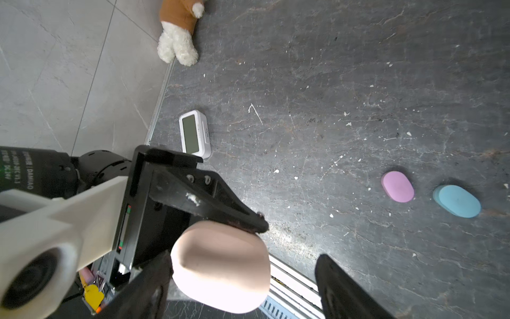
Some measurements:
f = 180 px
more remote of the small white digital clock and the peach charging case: small white digital clock
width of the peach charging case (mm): 60
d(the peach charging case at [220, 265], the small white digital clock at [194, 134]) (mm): 468
